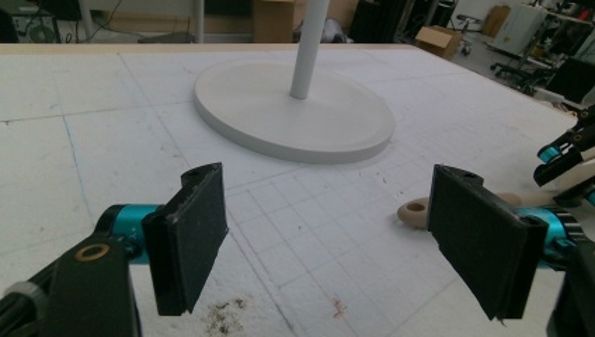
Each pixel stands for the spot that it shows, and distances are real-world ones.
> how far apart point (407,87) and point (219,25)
A string stretched from point (407,87) to point (219,25) would measure 90.7 inches.
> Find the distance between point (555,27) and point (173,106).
Between point (555,27) and point (173,106), the distance is 176.5 inches.
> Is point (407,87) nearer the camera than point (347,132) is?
No.
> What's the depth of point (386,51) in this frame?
The distance between the lens and point (386,51) is 23.9 inches.
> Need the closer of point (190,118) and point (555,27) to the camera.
Comparing point (190,118) and point (555,27), the smaller distance from the camera belongs to point (190,118).
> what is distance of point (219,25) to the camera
The range from the camera to point (219,25) is 93.6 inches.
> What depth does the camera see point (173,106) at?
From the viewpoint of this photo, point (173,106) is 11.1 inches away.
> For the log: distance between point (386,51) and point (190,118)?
The distance separating point (386,51) and point (190,118) is roughly 18.6 inches.
